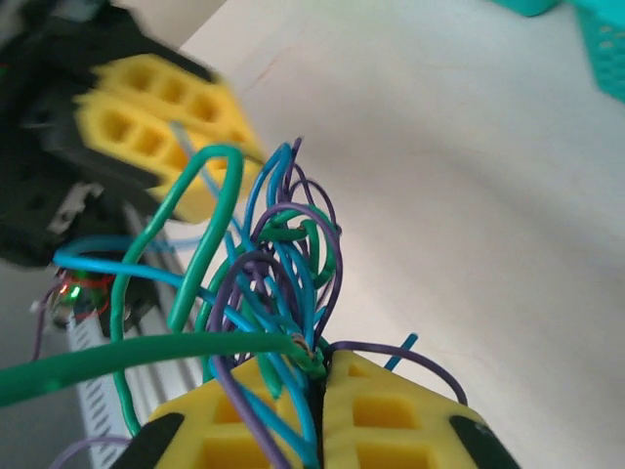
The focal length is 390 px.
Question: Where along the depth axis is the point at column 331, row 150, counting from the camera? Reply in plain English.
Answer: 351 mm or so.

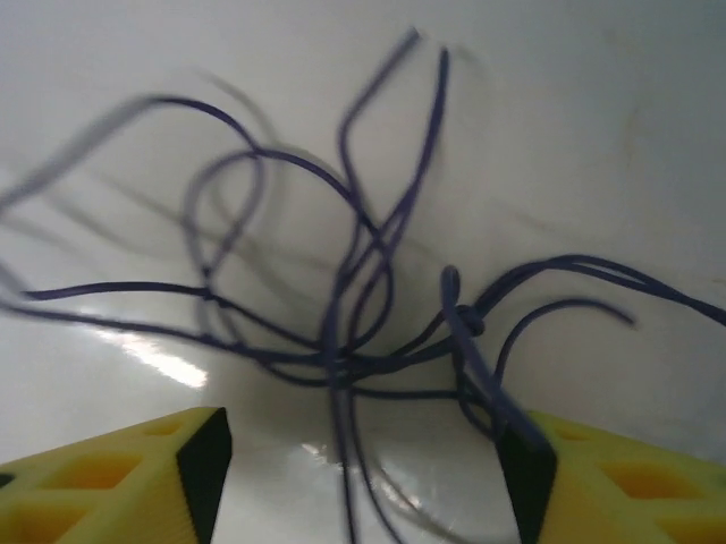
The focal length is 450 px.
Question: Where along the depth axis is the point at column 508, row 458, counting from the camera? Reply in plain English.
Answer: 92 mm or so.

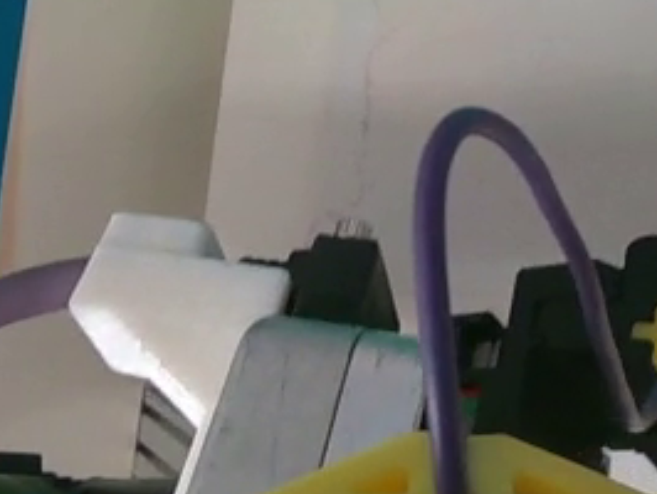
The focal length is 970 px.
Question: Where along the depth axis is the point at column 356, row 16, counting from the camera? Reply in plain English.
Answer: 561 mm or so.

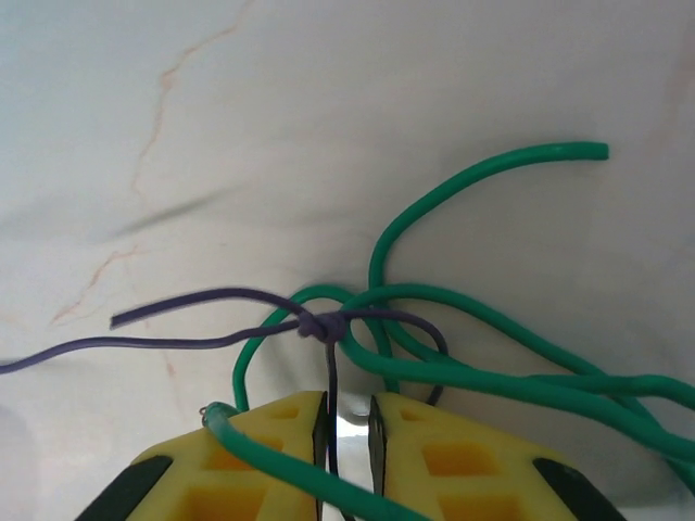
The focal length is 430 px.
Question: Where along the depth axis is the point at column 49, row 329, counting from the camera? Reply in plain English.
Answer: 132 mm or so.

